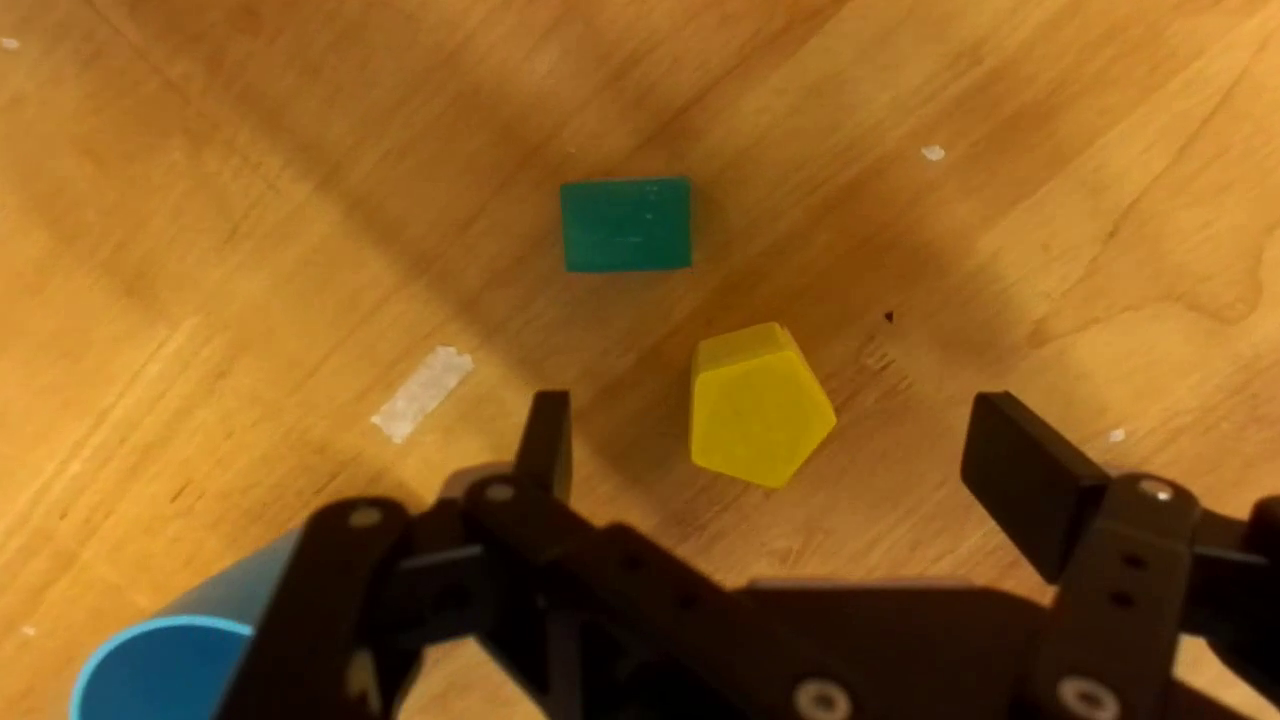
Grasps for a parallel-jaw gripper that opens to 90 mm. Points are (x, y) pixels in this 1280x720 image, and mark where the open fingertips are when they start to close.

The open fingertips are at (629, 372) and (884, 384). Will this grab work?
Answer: Yes

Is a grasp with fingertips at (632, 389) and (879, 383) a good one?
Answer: Yes

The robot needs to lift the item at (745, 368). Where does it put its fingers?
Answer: [[653, 409], [851, 365]]

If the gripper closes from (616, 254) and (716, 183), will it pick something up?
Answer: No

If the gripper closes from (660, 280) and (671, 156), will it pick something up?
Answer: Yes

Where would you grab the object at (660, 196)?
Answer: [[631, 140], [635, 293]]

